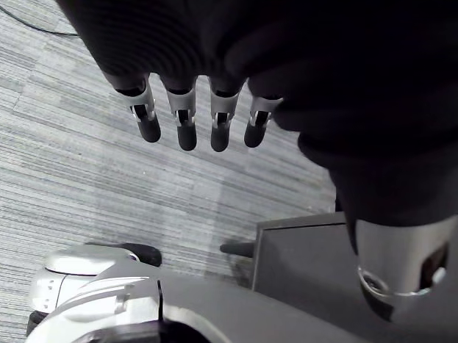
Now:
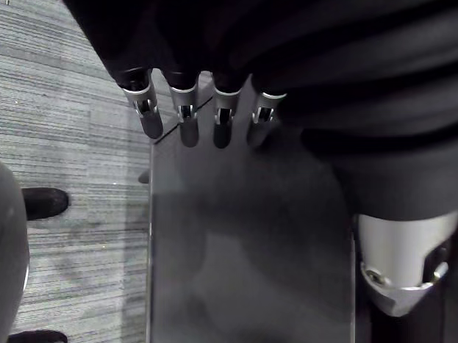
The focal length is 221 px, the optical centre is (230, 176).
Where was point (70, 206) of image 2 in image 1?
[161, 264]
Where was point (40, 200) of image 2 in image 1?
[142, 256]
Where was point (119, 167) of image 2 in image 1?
[206, 234]
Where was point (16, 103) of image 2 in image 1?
[144, 173]
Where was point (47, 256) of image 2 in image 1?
hidden
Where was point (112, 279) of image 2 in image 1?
out of view
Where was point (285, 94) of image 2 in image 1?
on the gripper
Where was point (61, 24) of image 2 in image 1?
hidden
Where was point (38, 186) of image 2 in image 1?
[142, 243]
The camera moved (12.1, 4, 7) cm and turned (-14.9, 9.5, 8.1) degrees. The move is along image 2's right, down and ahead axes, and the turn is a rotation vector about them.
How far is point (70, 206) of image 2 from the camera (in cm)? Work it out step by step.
Same point in image 1: (161, 264)
Lens distortion: small
Corrected for the turn = (161, 264) rotated by (14.9, -9.5, -8.1) degrees = (134, 217)
Disparity in x = 134 - 70 = 64 px
Pixels from centre = 134 - 230 = -96 px
Depth = (focal length * move right - pixels from centre * move ahead) / disparity = (221 * 12.1 - (-96) * 7) / 64 = (2674.1 - (-672)) / 64 = 3346.1 / 64 = 52.3 cm
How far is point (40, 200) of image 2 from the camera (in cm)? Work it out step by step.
Same point in image 1: (142, 256)
Lens distortion: small
Corrected for the turn = (142, 256) rotated by (14.9, -9.5, -8.1) degrees = (113, 213)
Disparity in x = 113 - 40 = 73 px
Pixels from centre = 113 - 230 = -117 px
Depth = (focal length * move right - pixels from centre * move ahead) / disparity = (221 * 12.1 - (-117) * 7) / 73 = (2674.1 - (-819)) / 73 = 3493.1 / 73 = 47.9 cm
